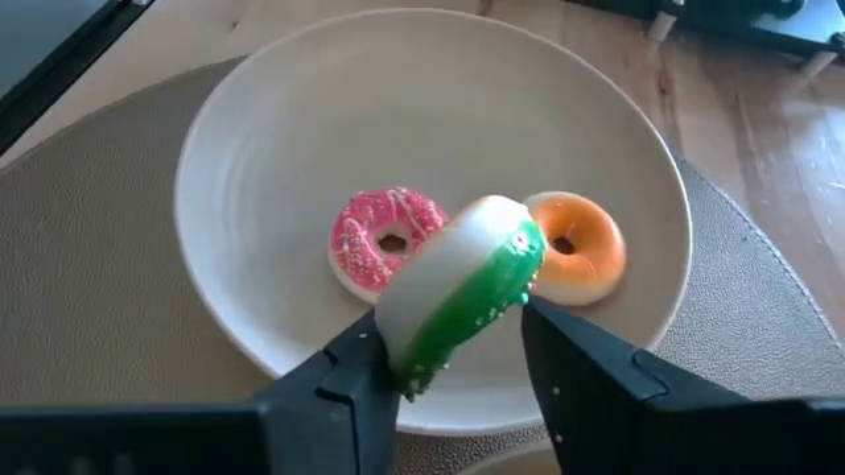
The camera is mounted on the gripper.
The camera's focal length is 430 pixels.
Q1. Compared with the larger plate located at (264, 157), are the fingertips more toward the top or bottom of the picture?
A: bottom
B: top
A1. A

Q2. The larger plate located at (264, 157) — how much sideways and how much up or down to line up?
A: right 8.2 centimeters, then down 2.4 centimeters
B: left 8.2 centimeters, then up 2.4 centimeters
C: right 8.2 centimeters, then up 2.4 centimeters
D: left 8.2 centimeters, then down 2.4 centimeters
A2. B

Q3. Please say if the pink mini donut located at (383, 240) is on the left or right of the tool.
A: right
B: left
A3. B

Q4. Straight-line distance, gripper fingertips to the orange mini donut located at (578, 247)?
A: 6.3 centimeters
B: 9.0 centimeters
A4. B

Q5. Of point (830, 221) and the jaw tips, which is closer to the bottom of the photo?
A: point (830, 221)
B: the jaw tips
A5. B

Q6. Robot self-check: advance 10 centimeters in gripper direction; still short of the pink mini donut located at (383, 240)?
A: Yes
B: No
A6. B

